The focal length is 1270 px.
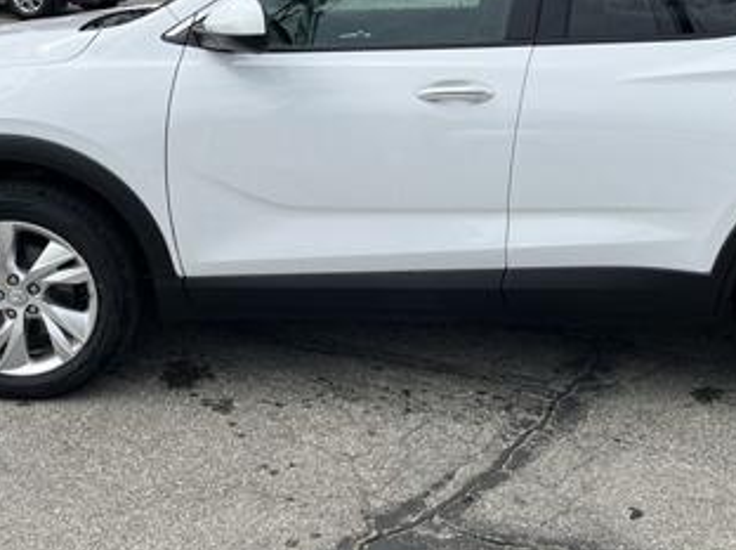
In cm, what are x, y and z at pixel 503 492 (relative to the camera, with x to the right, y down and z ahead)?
(40, 63, 373)

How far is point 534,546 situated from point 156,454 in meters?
1.22

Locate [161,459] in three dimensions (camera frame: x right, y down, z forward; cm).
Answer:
(-62, 55, 391)

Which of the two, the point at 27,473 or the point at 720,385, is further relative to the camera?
the point at 720,385

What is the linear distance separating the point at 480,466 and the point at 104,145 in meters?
1.53

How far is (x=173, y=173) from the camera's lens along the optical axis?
13.2 ft

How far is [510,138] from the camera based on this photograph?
390 cm

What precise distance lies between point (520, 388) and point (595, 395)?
0.26 meters

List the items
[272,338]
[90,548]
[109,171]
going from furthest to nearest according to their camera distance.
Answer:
[272,338] → [109,171] → [90,548]

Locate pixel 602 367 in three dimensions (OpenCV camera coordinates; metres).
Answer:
(0.87, 0.34, 4.71)

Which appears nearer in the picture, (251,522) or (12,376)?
(251,522)

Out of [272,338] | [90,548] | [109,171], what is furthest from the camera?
[272,338]

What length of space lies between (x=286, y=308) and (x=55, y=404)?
0.84m

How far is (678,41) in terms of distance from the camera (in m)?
3.92

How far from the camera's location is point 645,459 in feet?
12.9

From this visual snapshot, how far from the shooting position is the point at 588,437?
161 inches

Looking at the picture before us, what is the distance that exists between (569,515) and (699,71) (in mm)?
1417

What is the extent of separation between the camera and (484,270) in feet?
13.2

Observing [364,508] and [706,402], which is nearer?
[364,508]

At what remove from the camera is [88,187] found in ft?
13.4

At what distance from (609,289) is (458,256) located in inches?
19.5

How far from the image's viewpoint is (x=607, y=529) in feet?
11.5

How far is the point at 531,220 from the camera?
13.1 ft
